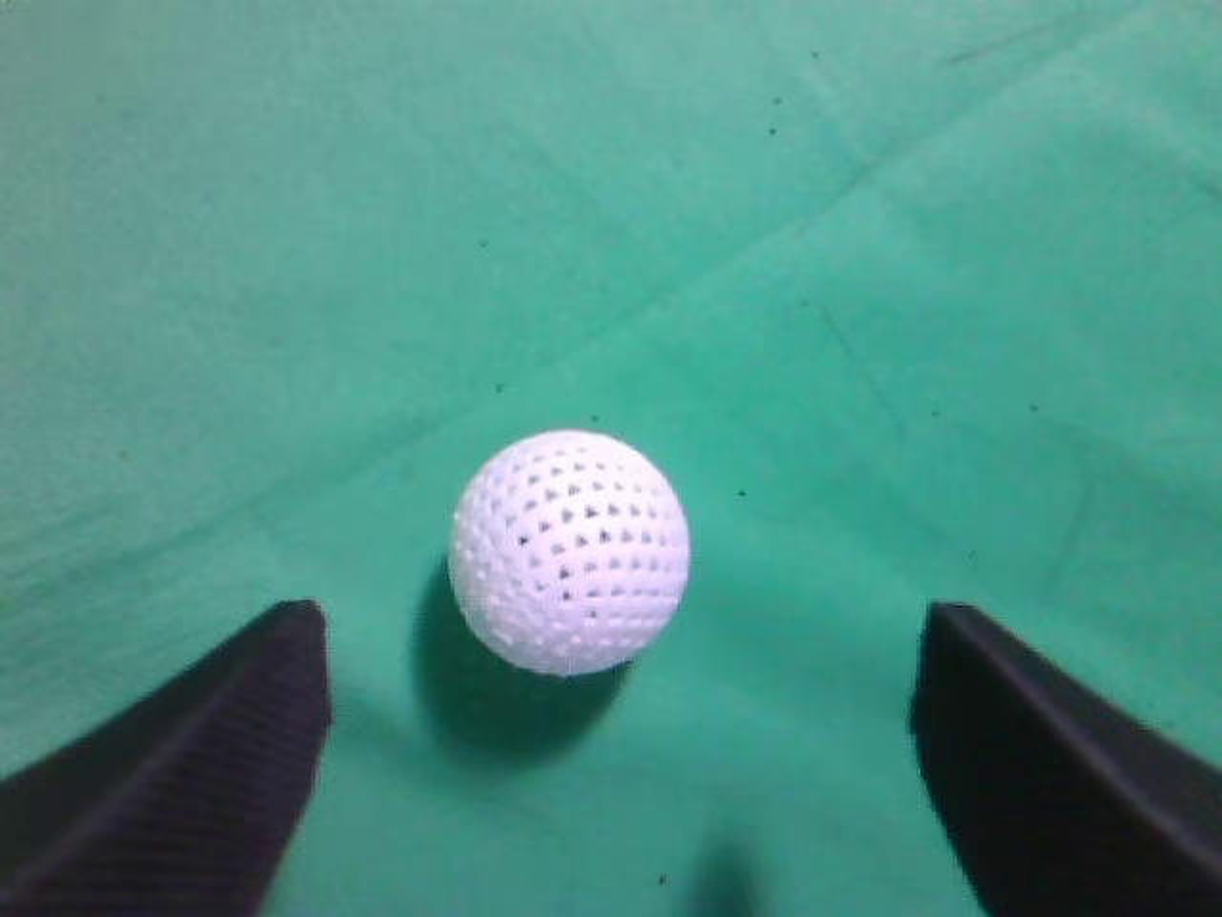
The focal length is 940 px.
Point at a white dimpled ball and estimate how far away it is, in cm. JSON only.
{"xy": [569, 549], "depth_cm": 13.8}
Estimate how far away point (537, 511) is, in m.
0.14
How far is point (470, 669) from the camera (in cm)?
17.7
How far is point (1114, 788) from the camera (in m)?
0.08
